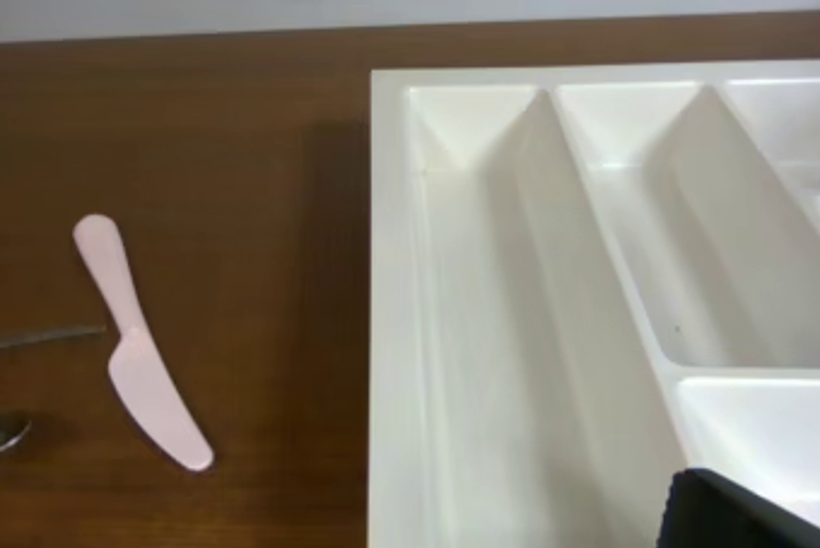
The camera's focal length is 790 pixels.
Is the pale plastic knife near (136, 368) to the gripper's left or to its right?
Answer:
Left, as far as I can tell.
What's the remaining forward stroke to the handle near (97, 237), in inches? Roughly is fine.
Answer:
11 in along the approach axis.
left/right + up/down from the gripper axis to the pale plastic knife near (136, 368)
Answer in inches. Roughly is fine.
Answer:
You'd move 3 in to the left and 5 in down.
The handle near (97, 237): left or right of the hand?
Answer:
Left for the handle near (97, 237).
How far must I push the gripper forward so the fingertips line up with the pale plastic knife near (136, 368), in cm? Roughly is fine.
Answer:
20 cm ahead.
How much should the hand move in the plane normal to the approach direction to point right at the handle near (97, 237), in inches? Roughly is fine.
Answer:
The alignment correction needed for the handle near (97, 237) in gripper coordinates is 4 in to the left and 4 in down.
